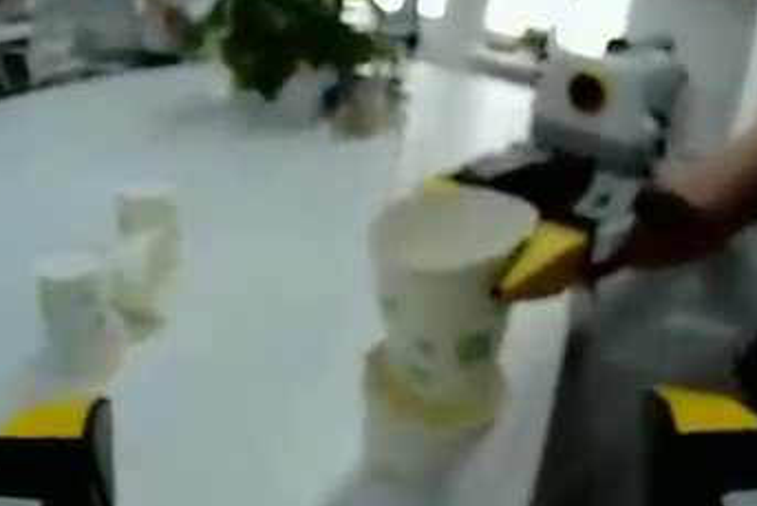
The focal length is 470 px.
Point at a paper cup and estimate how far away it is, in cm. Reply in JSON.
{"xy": [442, 244], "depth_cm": 18.2}
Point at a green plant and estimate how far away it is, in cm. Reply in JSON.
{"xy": [276, 27], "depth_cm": 73.8}
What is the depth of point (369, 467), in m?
0.253
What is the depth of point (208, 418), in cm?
27.3
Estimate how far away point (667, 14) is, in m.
4.166
